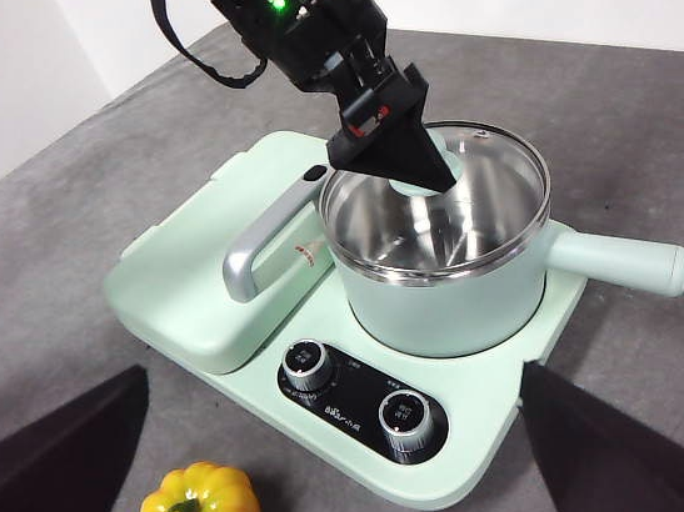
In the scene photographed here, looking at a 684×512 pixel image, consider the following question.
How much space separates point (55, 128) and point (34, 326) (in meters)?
1.10

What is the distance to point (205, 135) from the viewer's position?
2.657 feet

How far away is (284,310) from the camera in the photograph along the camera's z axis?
0.45 meters

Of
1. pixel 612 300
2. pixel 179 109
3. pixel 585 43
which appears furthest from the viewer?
pixel 179 109

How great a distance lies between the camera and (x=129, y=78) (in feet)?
4.83

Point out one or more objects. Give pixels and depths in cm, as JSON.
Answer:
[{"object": "steamer", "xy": [443, 300], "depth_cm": 35.5}]

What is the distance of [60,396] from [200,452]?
172 millimetres

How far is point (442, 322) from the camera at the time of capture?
372mm

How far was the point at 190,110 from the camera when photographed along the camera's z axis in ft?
2.87

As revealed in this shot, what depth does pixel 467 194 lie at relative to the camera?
0.40 m

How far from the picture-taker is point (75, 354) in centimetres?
57.1

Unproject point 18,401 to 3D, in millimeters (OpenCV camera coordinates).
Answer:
(-313, 141, 545)

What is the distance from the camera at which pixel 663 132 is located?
23.03 inches

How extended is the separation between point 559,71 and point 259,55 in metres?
0.51

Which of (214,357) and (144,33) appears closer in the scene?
(214,357)

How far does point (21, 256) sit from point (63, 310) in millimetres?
143

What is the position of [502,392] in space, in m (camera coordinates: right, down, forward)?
(0.105, 0.090, 0.376)

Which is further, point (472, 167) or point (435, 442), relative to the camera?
point (472, 167)
